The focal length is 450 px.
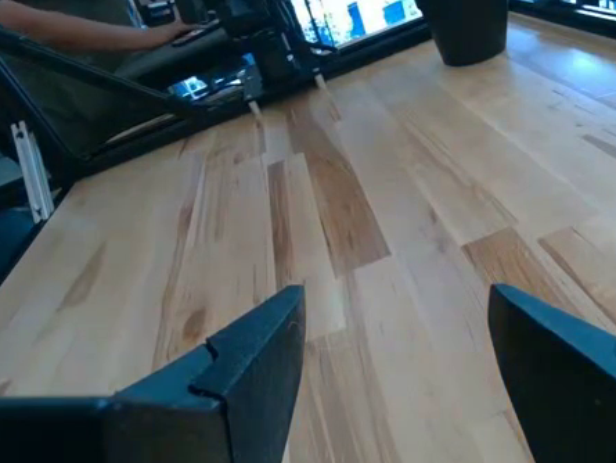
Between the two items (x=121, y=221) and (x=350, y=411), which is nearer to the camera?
(x=350, y=411)

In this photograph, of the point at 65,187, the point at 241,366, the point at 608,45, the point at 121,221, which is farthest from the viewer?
the point at 65,187

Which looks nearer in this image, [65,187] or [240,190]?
[240,190]

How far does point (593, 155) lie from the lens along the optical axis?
316 mm

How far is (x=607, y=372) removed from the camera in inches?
2.35

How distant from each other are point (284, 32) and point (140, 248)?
1.290ft

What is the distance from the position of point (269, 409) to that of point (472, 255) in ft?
0.787

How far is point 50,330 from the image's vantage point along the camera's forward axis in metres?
0.419

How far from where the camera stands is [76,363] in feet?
1.195

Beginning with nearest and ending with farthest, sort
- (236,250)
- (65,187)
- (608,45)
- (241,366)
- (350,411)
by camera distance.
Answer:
(241,366) < (350,411) < (236,250) < (608,45) < (65,187)

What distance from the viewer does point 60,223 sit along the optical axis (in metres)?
0.627

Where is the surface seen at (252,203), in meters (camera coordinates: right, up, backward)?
(-0.055, 0.029, -0.465)

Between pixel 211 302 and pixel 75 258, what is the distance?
24.2 cm

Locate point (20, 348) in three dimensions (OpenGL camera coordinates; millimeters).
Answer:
(-246, -101, -415)

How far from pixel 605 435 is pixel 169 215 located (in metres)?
0.499

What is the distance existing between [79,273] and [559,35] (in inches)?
24.15

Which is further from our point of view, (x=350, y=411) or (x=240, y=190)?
(x=240, y=190)

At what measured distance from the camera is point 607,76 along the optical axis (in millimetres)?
398

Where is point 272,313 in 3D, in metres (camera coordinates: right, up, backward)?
(-0.007, -0.016, -0.087)

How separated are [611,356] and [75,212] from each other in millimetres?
678

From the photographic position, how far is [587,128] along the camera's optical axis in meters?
0.345

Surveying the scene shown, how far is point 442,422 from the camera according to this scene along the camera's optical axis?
210 mm

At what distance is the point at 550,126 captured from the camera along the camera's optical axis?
1.208ft
